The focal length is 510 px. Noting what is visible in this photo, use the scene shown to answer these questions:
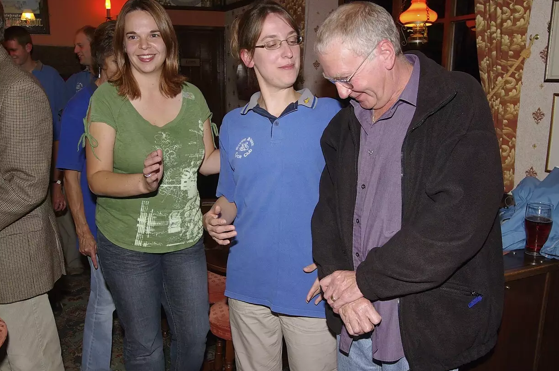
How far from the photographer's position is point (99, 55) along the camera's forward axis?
232 cm

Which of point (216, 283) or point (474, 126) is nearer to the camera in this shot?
point (474, 126)

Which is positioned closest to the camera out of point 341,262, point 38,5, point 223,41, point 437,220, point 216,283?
point 437,220

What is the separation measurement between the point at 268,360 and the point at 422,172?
99cm

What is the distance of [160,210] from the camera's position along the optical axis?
187cm

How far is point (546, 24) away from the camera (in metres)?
2.66

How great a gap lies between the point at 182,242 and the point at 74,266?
2.75 meters

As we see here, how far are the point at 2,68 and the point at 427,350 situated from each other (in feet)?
5.46

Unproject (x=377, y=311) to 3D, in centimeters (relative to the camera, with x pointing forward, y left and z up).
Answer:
(138, -27, -34)

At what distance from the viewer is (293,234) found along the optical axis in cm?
173

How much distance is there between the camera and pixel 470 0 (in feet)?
12.7

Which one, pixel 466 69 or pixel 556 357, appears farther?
pixel 466 69

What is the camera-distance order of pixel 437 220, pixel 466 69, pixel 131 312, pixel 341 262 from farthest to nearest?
pixel 466 69, pixel 131 312, pixel 341 262, pixel 437 220

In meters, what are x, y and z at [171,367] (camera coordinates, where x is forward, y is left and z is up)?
(2.10, 0.45, -0.76)

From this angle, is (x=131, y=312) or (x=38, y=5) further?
(x=38, y=5)

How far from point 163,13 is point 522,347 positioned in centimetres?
183

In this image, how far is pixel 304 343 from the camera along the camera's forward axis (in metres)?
1.76

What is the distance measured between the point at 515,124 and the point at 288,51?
5.52 ft

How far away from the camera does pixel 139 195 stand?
180cm

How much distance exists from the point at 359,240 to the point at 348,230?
0.15 feet

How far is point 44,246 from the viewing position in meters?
1.88

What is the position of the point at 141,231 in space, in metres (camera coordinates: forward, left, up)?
(1.84, 0.50, -0.17)

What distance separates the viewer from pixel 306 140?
170cm
